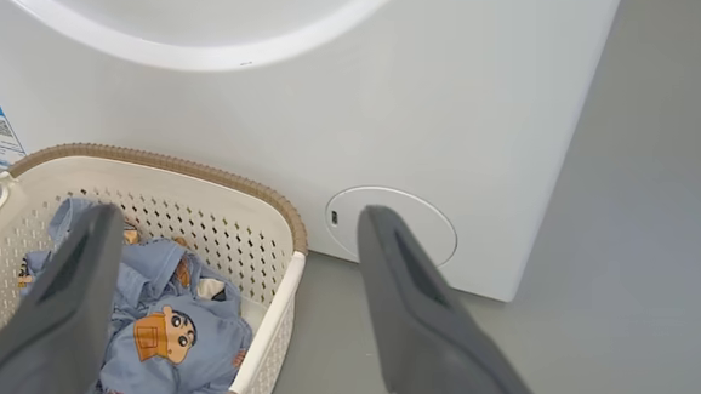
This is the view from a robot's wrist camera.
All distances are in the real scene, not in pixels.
Next, the distance between the spot at pixel (693, 393) and the spot at pixel (246, 177).
360 mm.
In this image, which is closer: the spot at pixel (495, 47) or the spot at pixel (30, 87)?
The spot at pixel (495, 47).
Which of these is closer to the viewer: the spot at pixel (428, 130) or the spot at pixel (693, 393)?
The spot at pixel (428, 130).
Seen from the camera, which is farther off, the spot at pixel (637, 135) or the spot at pixel (210, 106)?
The spot at pixel (637, 135).
please estimate depth for the spot at pixel (246, 177)
502 mm.
